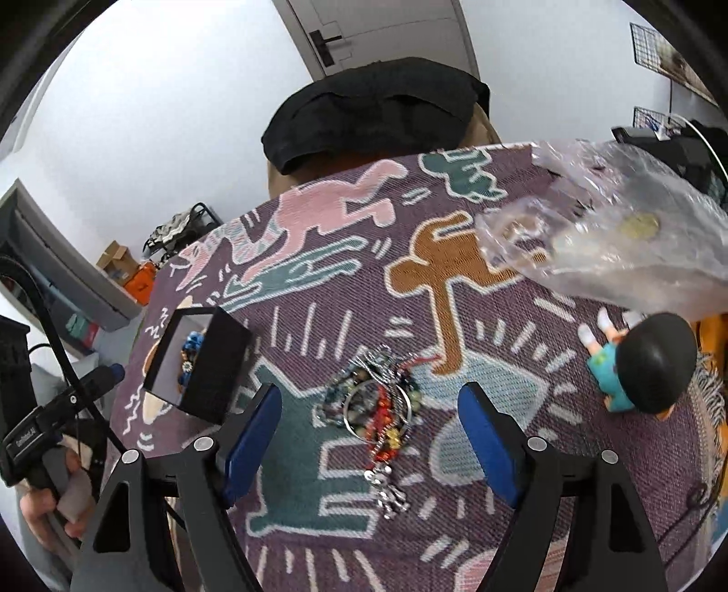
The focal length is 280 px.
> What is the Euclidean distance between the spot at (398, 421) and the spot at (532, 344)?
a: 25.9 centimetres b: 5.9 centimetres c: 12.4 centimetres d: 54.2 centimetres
c: 12.4 centimetres
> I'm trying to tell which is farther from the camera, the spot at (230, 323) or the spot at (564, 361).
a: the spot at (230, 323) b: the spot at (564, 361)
a: the spot at (230, 323)
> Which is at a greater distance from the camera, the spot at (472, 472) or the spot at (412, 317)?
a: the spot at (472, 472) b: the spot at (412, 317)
b: the spot at (412, 317)
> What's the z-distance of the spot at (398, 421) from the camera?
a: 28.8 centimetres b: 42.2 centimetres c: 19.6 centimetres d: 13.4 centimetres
c: 19.6 centimetres
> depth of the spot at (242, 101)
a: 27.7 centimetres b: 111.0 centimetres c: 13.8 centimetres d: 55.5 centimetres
b: 111.0 centimetres
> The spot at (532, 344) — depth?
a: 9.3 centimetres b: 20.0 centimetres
b: 20.0 centimetres
